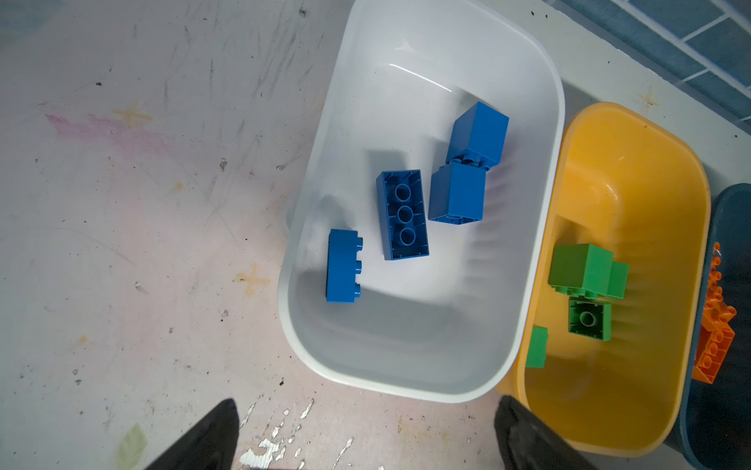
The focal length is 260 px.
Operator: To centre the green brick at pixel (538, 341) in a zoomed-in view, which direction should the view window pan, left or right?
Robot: right
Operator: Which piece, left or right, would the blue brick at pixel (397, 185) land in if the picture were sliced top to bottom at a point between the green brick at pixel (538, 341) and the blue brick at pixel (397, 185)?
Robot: left
